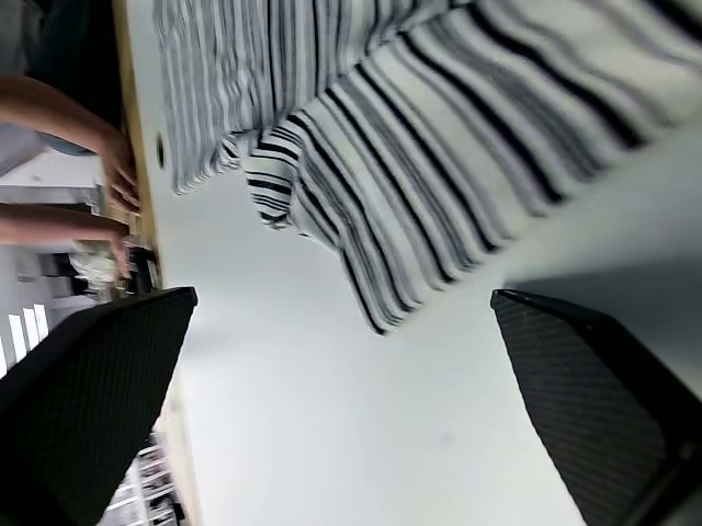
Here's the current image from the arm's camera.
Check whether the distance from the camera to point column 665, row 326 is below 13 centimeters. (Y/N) Y.
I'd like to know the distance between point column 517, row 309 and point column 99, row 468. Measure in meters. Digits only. 0.091
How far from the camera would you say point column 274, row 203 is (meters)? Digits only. 0.172
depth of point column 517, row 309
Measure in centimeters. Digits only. 7.9
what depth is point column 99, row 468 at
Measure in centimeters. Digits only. 6.0
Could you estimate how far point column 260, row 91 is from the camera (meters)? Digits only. 0.180
